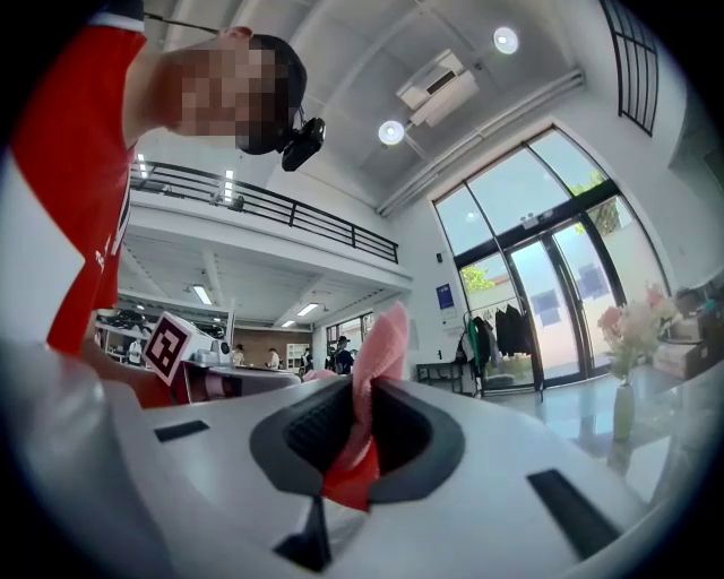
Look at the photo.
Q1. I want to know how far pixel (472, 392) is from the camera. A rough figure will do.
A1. Pixel (472, 392) sits about 2.3 m away.

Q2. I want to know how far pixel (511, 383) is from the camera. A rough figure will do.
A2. Pixel (511, 383) sits about 2.1 m away.

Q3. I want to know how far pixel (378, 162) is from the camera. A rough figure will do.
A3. Pixel (378, 162) sits about 4.1 m away.

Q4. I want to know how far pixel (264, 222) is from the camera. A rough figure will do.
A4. Pixel (264, 222) sits about 2.0 m away.

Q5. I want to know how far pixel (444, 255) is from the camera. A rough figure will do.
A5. Pixel (444, 255) sits about 3.2 m away.

